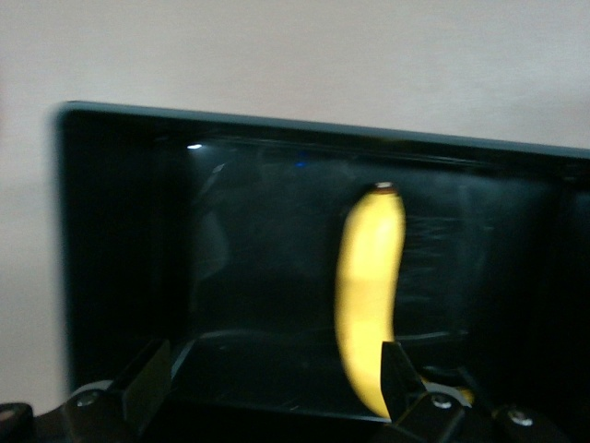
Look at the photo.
Q1. Taking depth into account, what's the distance between the surface at (192, 100) and the surface at (121, 130)?
A1. approximately 2.4 inches

Q2. How much distance lies between the surface at (159, 394) and the surface at (251, 342), point to point?
A2. approximately 6.0 inches

Q3. What's the straight distance from the surface at (260, 76) over to the surface at (376, 38)?
A3. approximately 3.3 inches

Q4. How far does the camera sit from the surface at (41, 224)?
A4. approximately 10.9 inches

Q5. Which is further off, the surface at (159, 394) or the surface at (192, 100)?
A5. the surface at (192, 100)

